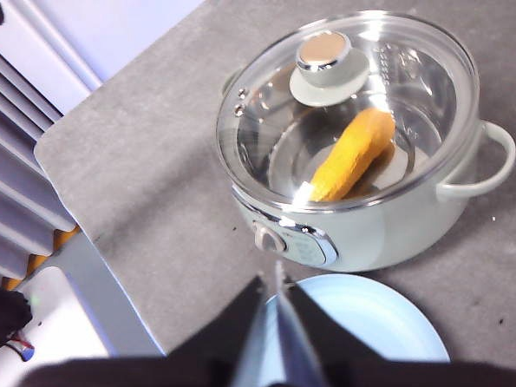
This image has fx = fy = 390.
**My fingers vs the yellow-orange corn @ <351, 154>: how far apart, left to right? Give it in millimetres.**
right: 78 millimetres

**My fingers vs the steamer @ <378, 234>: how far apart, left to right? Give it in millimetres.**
right: 89 millimetres

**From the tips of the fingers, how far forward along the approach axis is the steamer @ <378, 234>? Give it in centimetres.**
~18.3 centimetres

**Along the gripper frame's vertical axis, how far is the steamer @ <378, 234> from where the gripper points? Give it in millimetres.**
down: 68 millimetres

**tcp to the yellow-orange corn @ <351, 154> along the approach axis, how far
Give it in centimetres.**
~26.4 centimetres

